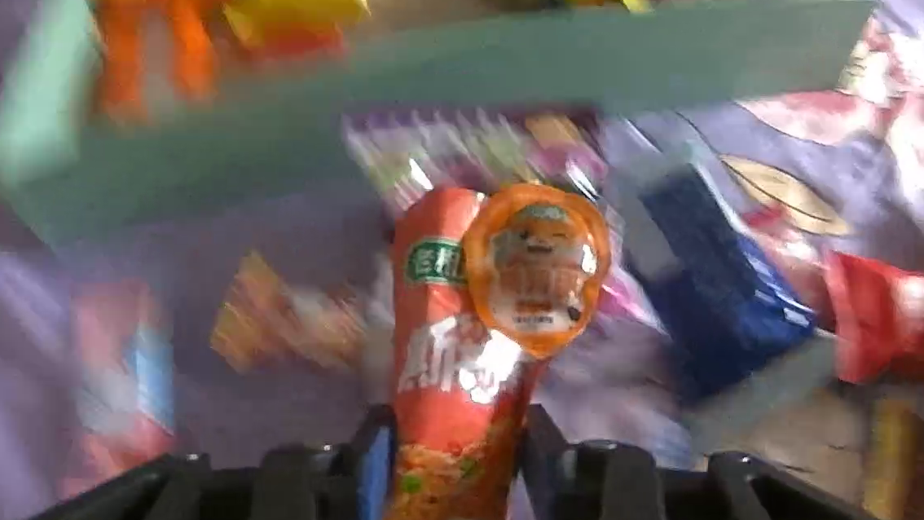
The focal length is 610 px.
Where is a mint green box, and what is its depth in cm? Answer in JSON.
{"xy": [367, 76], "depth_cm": 19.0}
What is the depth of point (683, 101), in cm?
23.7
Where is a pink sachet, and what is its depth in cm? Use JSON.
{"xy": [123, 358], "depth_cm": 17.3}
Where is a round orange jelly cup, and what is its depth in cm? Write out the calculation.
Position in the image: (536, 271)
Edges: (492, 329), (580, 196)
Span in pixels = √((580 - 492)² + (329 - 196)²) = 159 px
Physical span ≈ 4.0 cm
Depth = focal length × physical span / span in pixels = 610 × 4.0 / 159 = 15.3 cm
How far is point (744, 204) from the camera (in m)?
0.213
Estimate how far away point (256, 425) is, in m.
0.177
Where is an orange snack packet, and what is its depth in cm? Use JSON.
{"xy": [453, 367], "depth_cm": 14.0}
